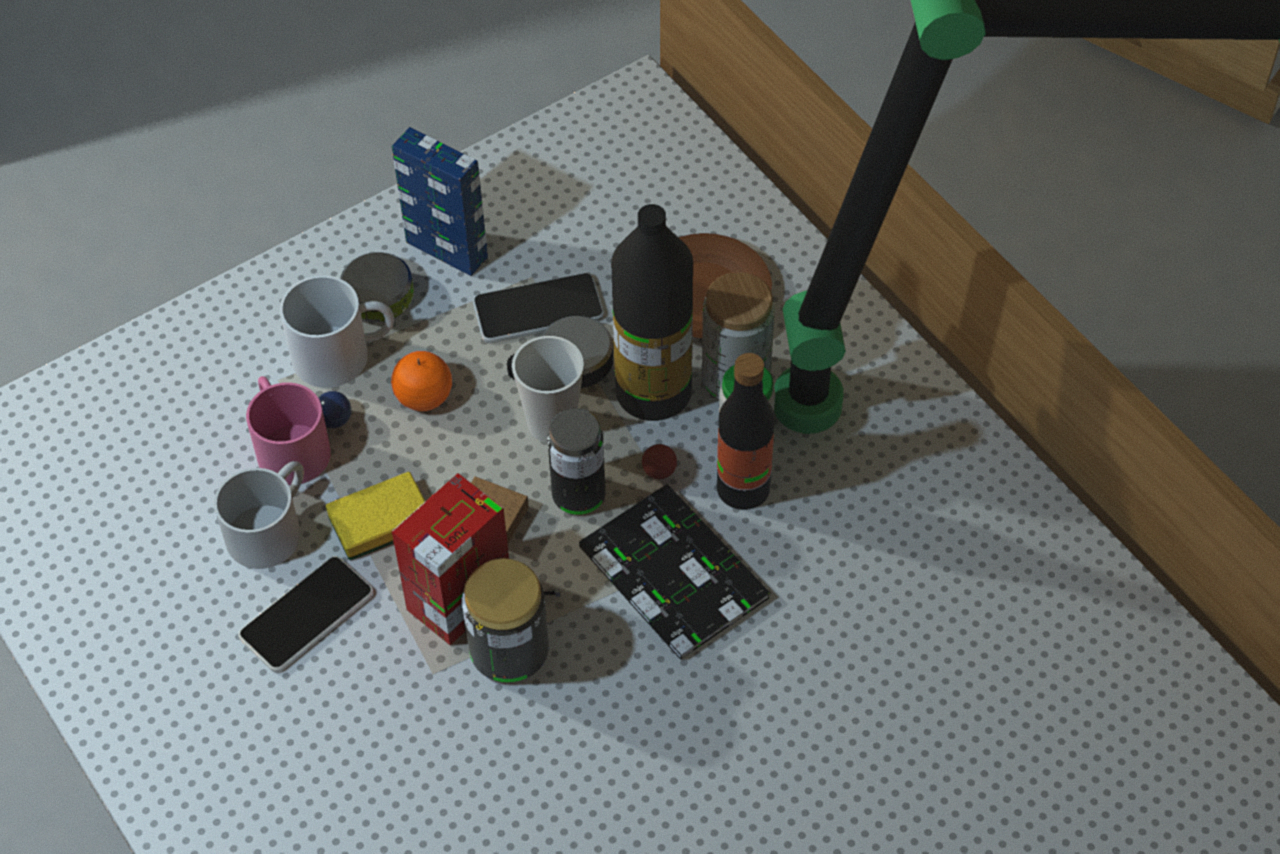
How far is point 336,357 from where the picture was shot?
256.6cm

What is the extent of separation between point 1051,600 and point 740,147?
76.5 cm

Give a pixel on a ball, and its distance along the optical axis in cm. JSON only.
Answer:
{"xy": [335, 409], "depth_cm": 254.3}

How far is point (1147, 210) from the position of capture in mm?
3670

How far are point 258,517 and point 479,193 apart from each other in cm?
45.4

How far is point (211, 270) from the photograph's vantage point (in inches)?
142.52

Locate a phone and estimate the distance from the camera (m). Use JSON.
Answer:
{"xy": [536, 306], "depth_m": 2.662}

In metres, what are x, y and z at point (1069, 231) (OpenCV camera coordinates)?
(0.694, -0.316, 3.646)

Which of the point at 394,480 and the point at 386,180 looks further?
the point at 386,180

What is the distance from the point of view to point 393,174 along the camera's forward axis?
3732 mm

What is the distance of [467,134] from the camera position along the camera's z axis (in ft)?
12.405

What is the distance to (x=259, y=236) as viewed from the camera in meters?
3.659

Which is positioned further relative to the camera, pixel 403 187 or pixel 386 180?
pixel 386 180

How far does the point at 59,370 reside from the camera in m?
2.627

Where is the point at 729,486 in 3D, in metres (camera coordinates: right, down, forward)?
(0.098, 0.065, 2.477)

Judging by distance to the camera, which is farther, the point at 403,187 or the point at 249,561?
the point at 403,187

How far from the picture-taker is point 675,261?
7.808 ft

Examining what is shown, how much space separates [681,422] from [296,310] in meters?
0.462

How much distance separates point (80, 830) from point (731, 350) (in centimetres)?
120.8
